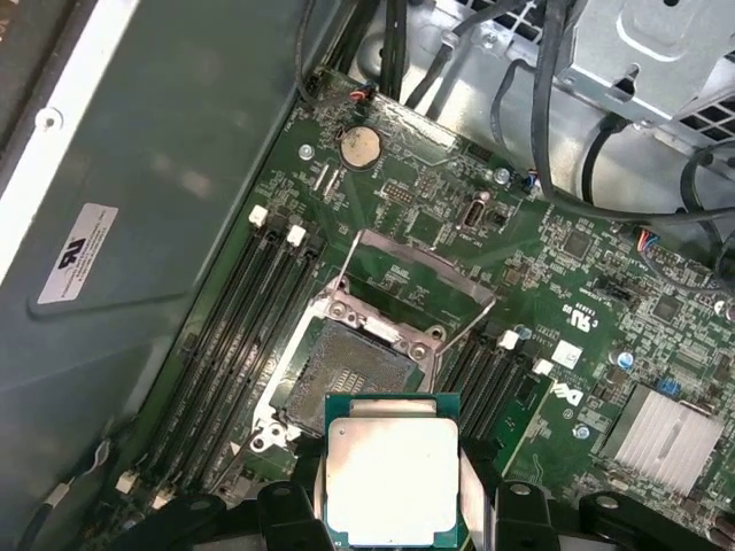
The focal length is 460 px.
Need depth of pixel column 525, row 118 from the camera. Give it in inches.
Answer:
The depth is 9.8 in.
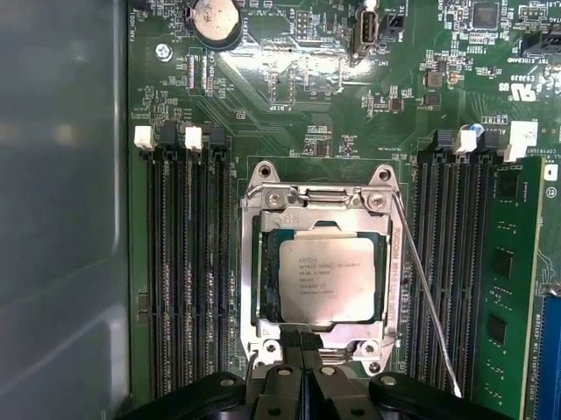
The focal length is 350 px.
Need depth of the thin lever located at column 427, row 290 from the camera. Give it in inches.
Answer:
The depth is 6.6 in.
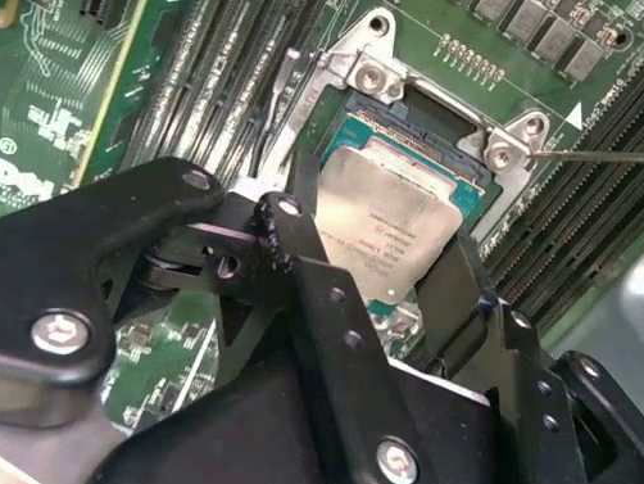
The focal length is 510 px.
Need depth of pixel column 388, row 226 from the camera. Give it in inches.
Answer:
The depth is 5.8 in.
